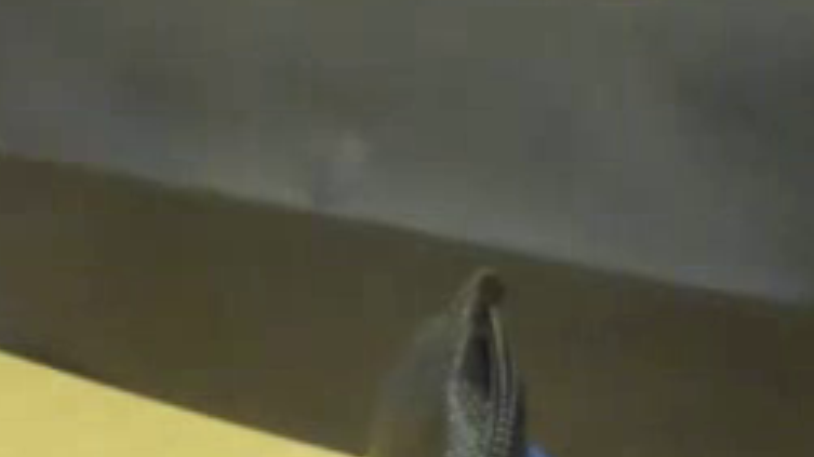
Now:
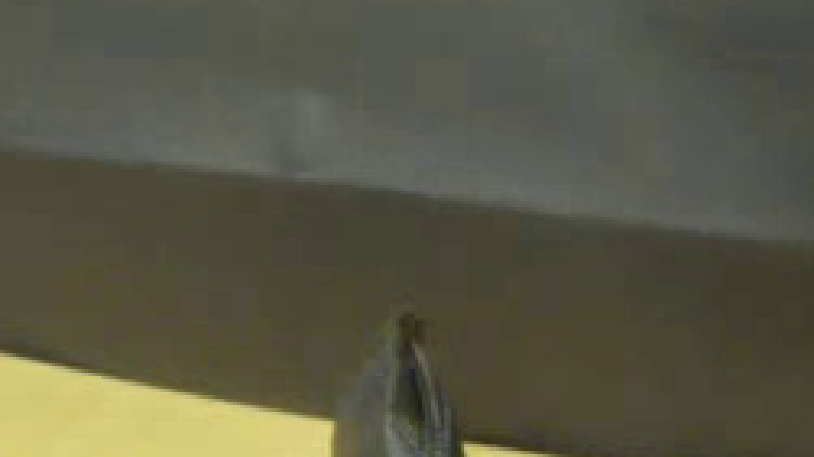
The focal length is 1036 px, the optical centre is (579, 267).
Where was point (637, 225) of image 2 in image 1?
[641, 276]
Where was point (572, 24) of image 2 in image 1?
[595, 83]
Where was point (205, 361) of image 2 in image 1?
[228, 384]
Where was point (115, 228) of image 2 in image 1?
[157, 250]
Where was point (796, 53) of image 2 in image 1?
[799, 119]
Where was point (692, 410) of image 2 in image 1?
out of view
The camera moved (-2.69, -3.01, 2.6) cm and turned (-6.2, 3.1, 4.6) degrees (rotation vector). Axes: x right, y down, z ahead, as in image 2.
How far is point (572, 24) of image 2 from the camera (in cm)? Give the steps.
Same point in image 1: (595, 83)
Lens distortion: too large to triangulate
Depth by eye ≈ 47.2 cm
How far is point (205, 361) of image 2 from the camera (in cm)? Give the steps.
Same point in image 1: (228, 384)
Lens distortion: too large to triangulate
Depth by eye ≈ 61.9 cm
